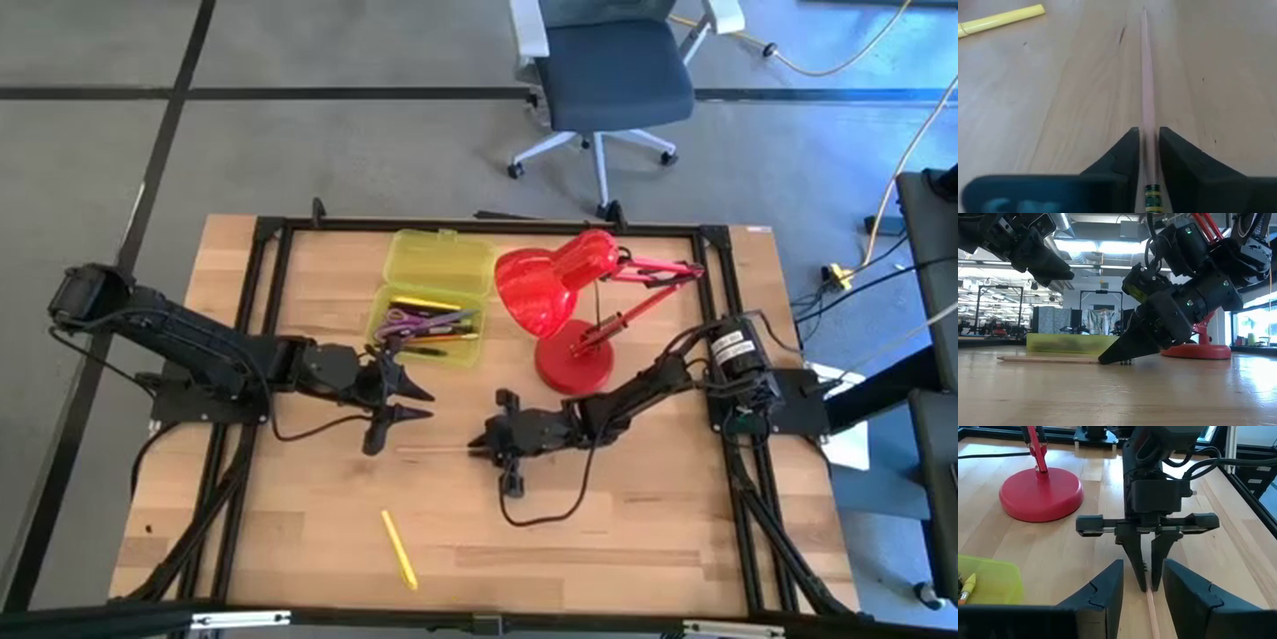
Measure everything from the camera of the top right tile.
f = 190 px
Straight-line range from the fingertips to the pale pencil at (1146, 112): 1.6 cm.
